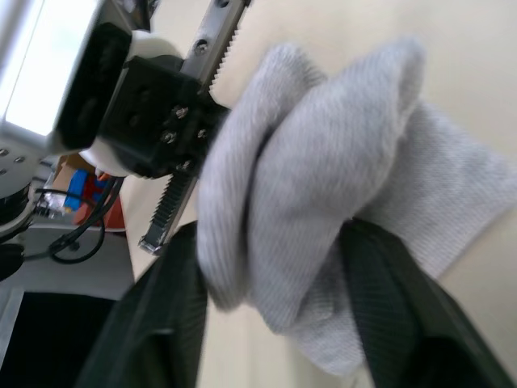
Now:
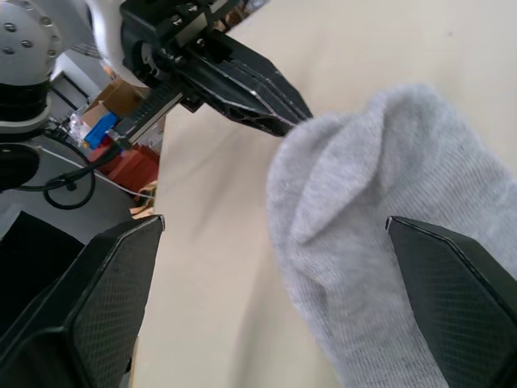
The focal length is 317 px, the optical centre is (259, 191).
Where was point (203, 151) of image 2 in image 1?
hidden
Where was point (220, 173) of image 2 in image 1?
hidden
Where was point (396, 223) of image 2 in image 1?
on the gripper
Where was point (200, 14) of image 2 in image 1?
moved
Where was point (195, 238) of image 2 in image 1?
hidden
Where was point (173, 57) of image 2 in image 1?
moved
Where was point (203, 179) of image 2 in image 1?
hidden
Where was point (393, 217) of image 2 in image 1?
on the gripper
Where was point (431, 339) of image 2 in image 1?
on the gripper
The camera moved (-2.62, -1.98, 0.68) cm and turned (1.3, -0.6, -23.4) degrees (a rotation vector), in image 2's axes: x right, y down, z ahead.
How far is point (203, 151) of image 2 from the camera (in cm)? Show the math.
In image 1: hidden, so can't triangulate
Estimated depth ≈ 33.1 cm
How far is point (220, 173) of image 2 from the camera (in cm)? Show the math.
In image 1: hidden, so can't triangulate
Estimated depth ≈ 28.1 cm
